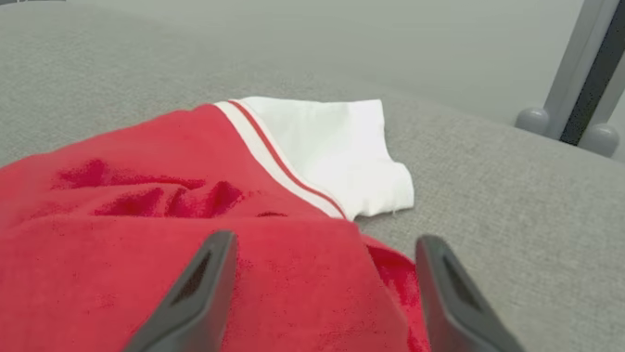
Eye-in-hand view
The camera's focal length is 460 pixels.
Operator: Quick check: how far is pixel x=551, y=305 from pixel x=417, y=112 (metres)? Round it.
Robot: Approximately 0.18 m.
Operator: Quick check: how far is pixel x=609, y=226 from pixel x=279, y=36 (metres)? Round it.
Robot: Approximately 0.62 m.
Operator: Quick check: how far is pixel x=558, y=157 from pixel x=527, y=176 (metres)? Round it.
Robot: Approximately 0.04 m.
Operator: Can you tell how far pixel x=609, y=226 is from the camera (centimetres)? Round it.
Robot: Approximately 23 cm.
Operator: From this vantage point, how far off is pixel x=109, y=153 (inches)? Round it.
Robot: Approximately 7 in.
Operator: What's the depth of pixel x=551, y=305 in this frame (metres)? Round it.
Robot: Approximately 0.18 m.
